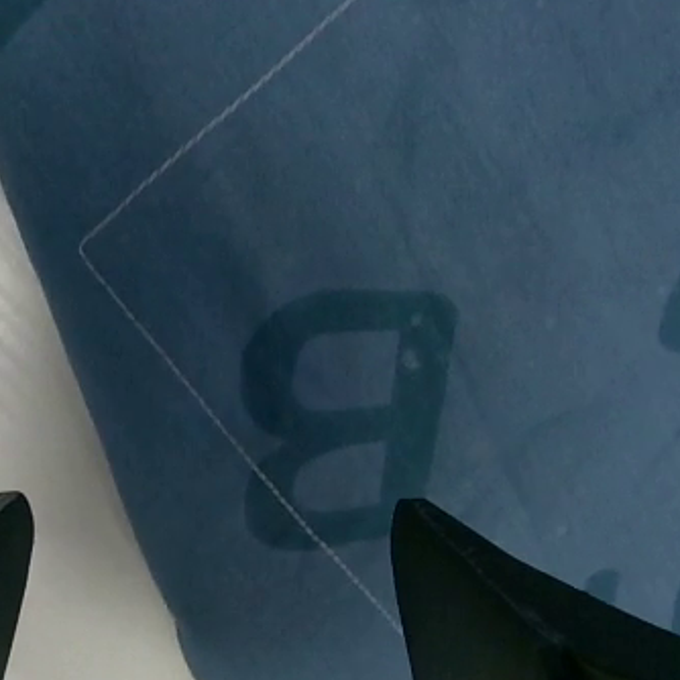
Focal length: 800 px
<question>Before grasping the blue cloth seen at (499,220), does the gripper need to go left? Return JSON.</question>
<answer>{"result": false}</answer>
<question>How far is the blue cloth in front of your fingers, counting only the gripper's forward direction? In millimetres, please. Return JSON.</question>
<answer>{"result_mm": 45}</answer>
